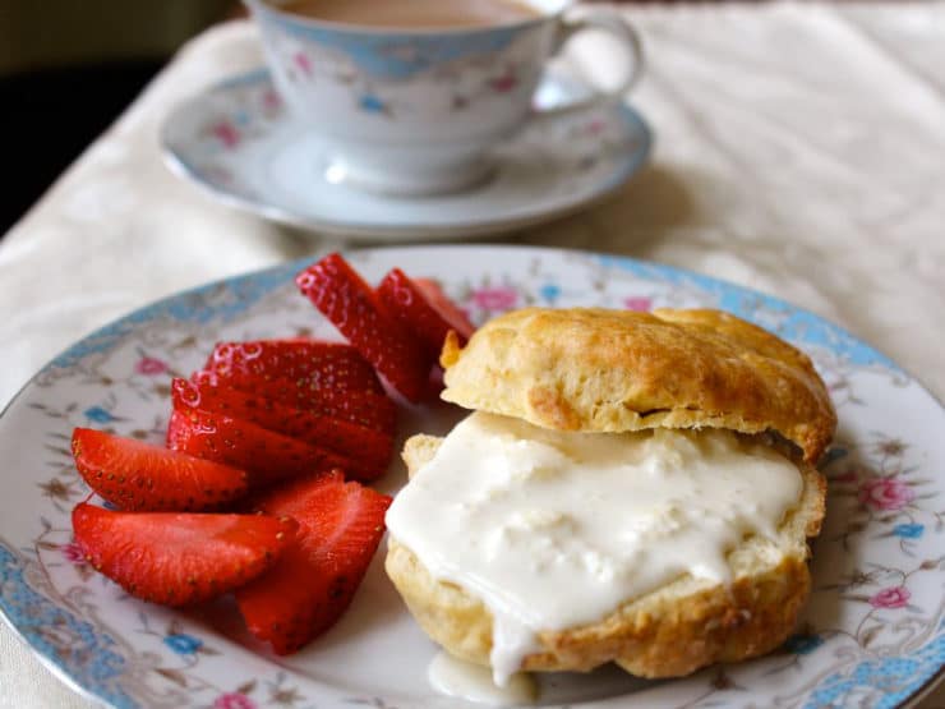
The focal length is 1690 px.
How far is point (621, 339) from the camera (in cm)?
29.9
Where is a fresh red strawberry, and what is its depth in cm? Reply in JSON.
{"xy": [180, 551], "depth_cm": 28.3}
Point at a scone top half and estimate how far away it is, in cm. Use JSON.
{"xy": [640, 373], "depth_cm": 29.3}
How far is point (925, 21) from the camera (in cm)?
62.3
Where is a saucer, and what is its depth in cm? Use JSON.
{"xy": [307, 196], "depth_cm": 44.5}
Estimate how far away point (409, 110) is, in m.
0.43
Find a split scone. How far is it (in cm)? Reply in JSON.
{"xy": [616, 492], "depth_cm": 28.7}
